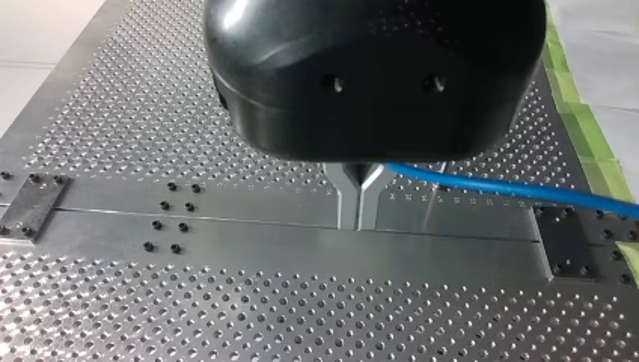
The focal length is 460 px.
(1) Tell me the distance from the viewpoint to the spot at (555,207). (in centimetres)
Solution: 56.3
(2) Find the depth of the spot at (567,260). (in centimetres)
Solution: 51.5
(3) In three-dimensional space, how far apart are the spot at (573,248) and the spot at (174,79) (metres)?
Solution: 0.607
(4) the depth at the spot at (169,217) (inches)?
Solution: 21.4
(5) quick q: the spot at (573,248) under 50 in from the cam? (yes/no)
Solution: Yes
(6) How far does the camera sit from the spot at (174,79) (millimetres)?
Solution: 721
